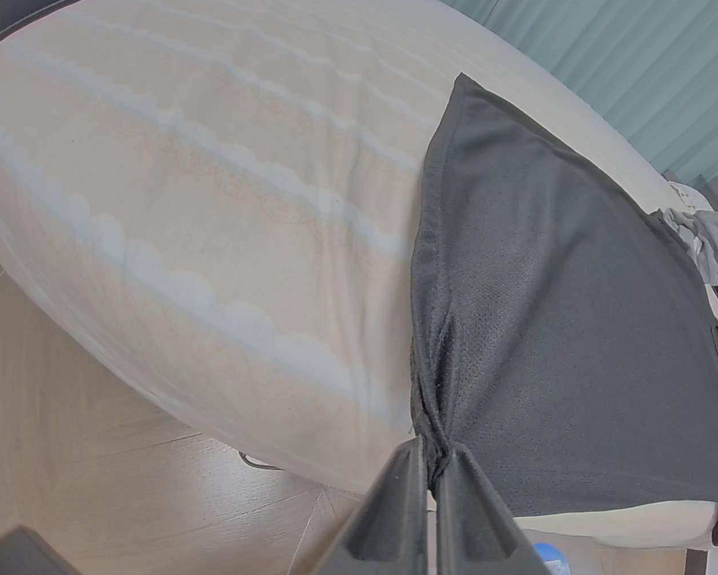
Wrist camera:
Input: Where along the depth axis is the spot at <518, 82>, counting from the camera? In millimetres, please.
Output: 482 mm
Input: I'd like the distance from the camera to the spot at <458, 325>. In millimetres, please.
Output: 141 mm
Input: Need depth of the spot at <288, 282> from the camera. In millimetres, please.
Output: 134 mm
